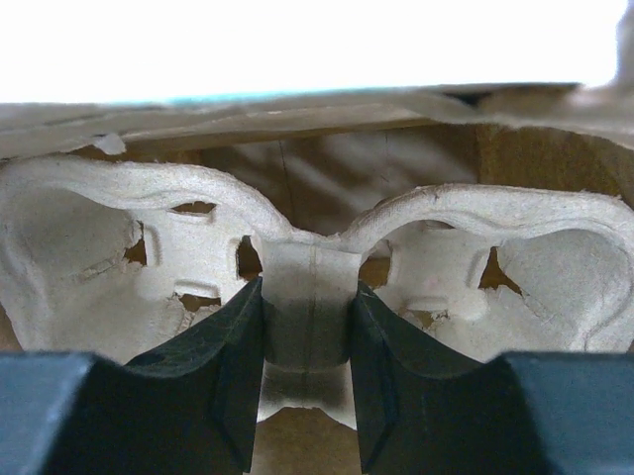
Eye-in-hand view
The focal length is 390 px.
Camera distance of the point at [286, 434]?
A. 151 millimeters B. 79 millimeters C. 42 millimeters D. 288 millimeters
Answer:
A
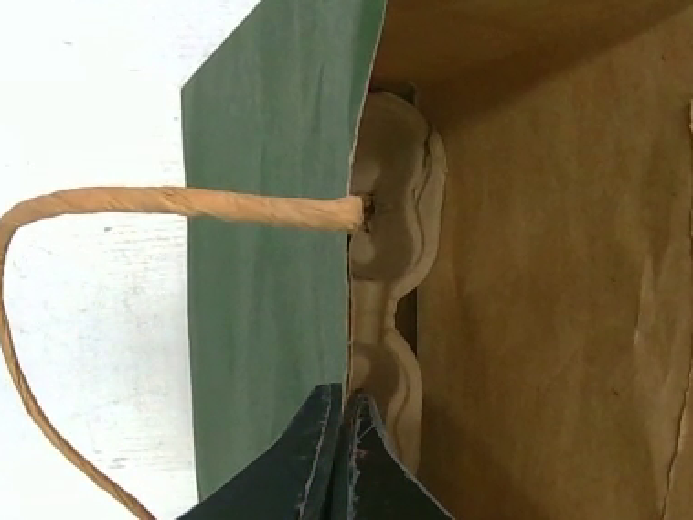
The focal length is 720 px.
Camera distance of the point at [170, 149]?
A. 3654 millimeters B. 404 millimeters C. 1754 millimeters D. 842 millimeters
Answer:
B
